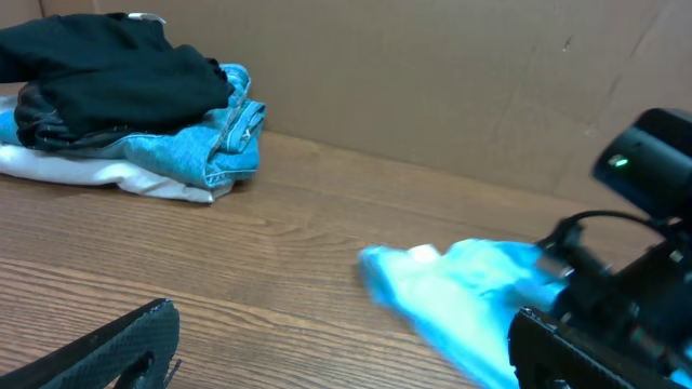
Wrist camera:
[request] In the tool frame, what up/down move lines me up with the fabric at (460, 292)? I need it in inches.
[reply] down 6.9
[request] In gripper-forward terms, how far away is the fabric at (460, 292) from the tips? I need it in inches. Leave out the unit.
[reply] 8.2
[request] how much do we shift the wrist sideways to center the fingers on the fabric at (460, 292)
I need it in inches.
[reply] right 4.6
